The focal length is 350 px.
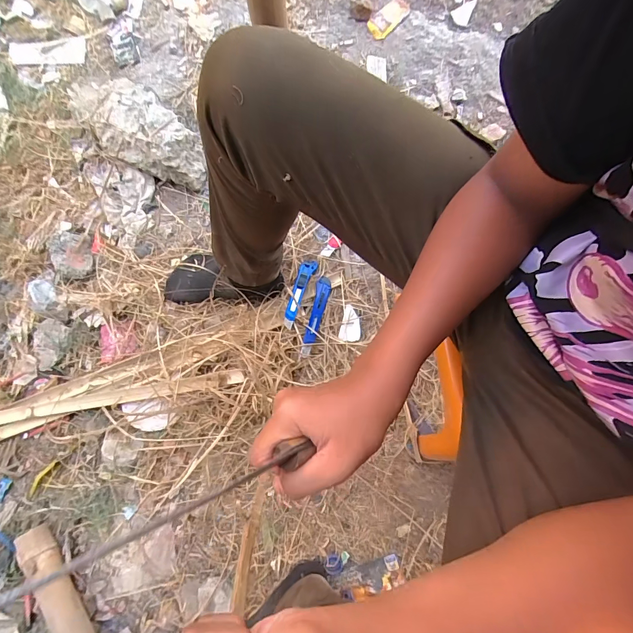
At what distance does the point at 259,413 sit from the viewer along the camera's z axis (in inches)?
25.64

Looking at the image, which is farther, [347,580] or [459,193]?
[347,580]

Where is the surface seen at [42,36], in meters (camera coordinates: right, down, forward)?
(-0.675, -0.690, 0.869)

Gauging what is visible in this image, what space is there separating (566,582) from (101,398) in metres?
0.726

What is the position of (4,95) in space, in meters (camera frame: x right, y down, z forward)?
(-0.737, -0.521, 0.835)

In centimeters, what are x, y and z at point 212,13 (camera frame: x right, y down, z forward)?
(-26.1, -75.8, 88.2)

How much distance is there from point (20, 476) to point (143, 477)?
0.230 m

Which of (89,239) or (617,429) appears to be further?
(89,239)

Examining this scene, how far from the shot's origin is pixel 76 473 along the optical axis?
652 mm

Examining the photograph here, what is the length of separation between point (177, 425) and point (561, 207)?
0.658 meters

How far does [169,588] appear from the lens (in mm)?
618

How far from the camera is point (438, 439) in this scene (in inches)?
22.50

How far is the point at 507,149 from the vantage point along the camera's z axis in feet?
0.933

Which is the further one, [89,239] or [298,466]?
[89,239]

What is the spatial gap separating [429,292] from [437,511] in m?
0.500

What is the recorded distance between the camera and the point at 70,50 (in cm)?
87.1

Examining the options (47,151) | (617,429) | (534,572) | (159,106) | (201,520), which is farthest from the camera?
(47,151)

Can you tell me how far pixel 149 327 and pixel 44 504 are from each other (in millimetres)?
366

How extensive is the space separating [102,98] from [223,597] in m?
1.016

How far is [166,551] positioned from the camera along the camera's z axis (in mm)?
626

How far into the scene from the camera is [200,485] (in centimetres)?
64.3

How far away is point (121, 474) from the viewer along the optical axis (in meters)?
0.646

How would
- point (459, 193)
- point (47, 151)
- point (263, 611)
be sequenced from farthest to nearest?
point (47, 151), point (263, 611), point (459, 193)
